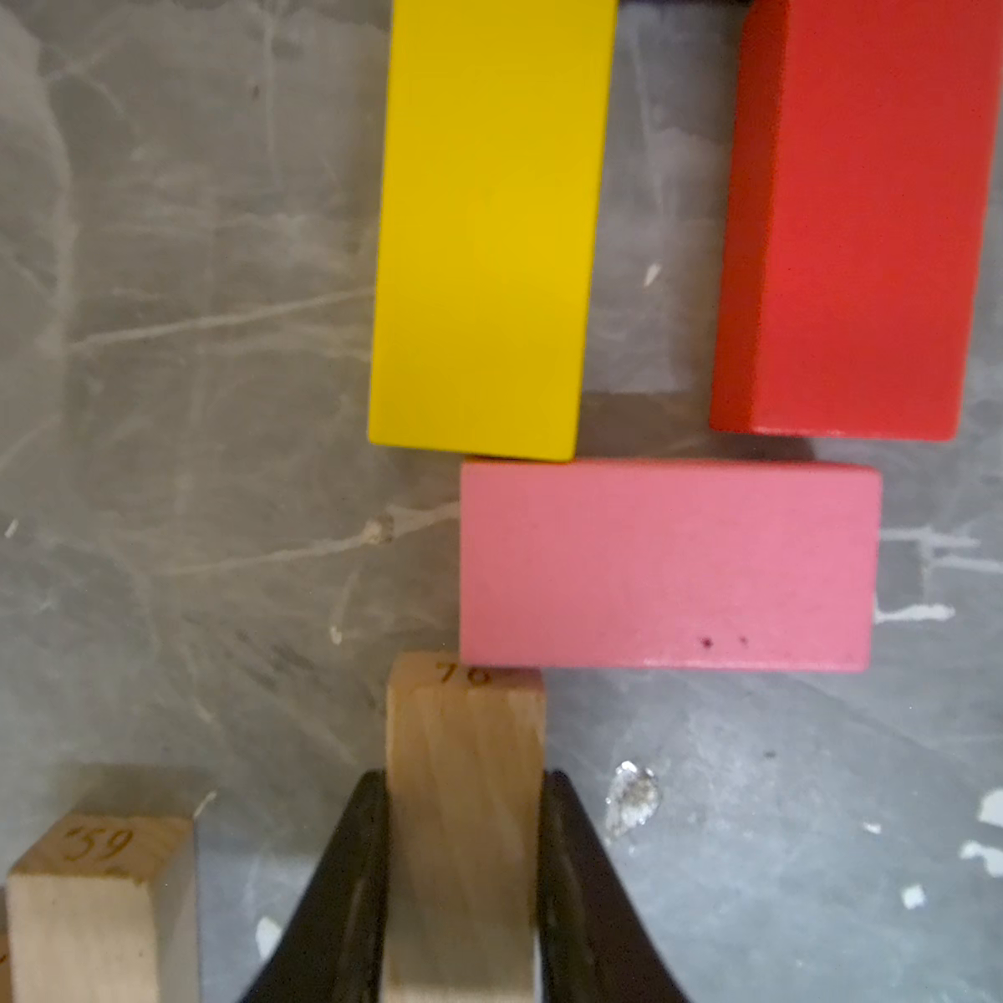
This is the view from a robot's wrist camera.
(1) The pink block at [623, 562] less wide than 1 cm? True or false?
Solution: False.
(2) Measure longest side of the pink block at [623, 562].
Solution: Around 5.9 cm.
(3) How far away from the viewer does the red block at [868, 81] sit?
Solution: Around 7.5 cm.
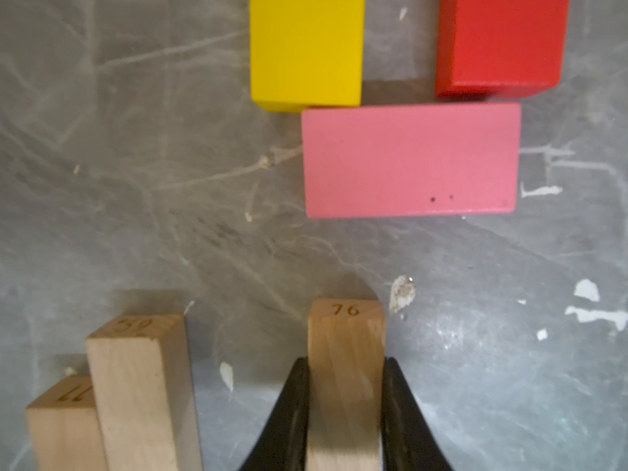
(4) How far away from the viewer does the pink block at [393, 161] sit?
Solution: Around 7.6 cm.
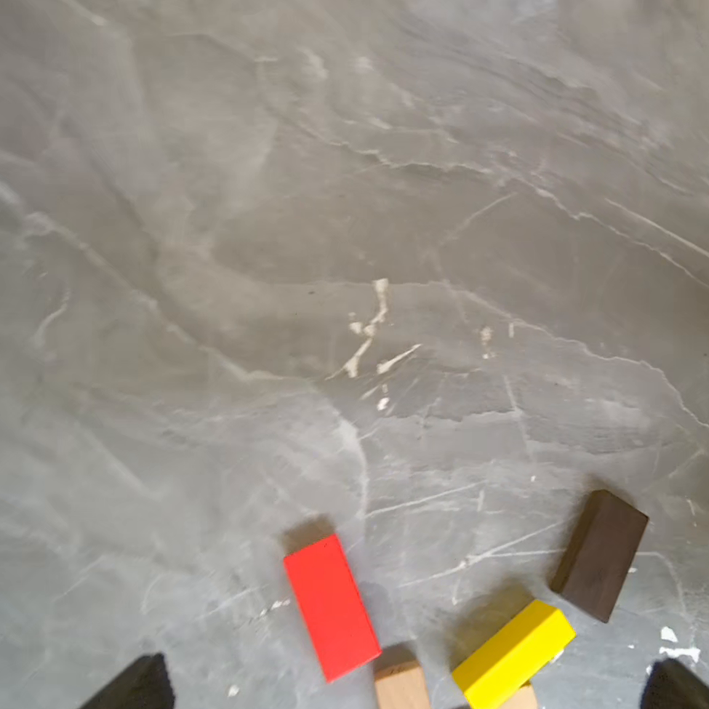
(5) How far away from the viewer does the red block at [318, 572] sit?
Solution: Around 24.5 cm.
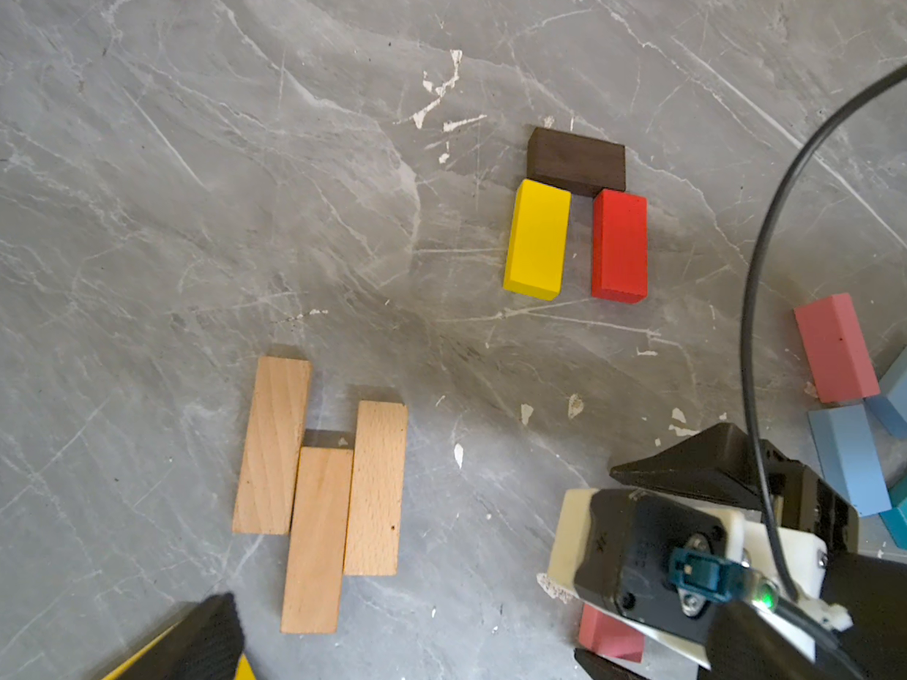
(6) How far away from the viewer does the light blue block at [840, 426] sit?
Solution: Around 29.8 cm.
